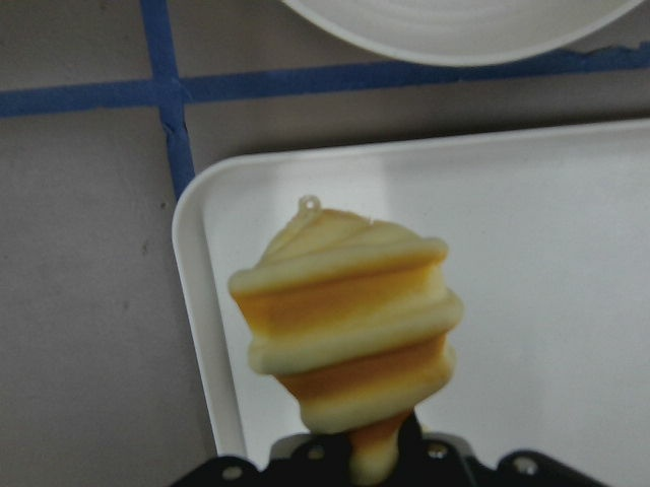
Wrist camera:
Seen from the camera, pixel (233, 201) lies at a depth of 201 millimetres.
Pixel (34, 110) has a depth from the camera of 189 millimetres.
In this image, the depth of pixel (192, 69) is roughly 184 millimetres.
Pixel (562, 19) has a depth from the camera of 161 millimetres.
Pixel (192, 69) and pixel (562, 19) are 136 millimetres apart.
From the viewpoint of this photo, pixel (390, 420) is 120 millimetres away.
